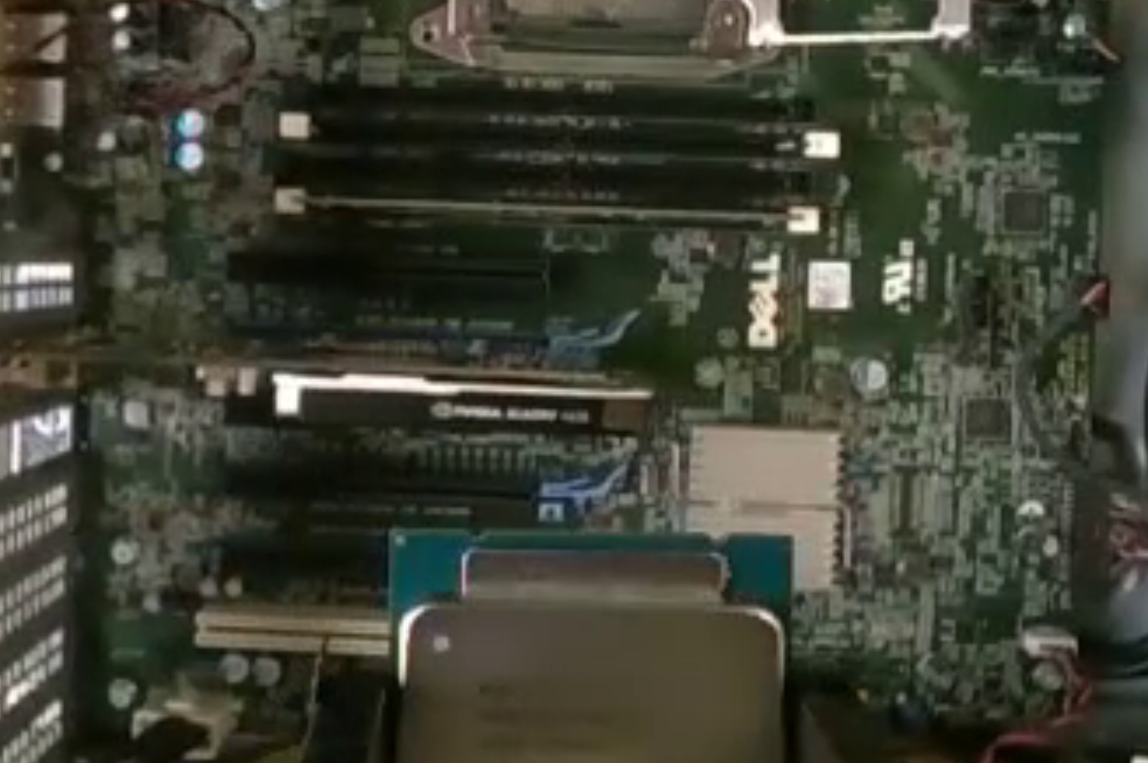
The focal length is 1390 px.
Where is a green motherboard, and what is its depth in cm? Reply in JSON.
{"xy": [593, 75], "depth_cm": 38.8}
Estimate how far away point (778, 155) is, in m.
0.385
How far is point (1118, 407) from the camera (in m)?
0.401
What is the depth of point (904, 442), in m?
0.391
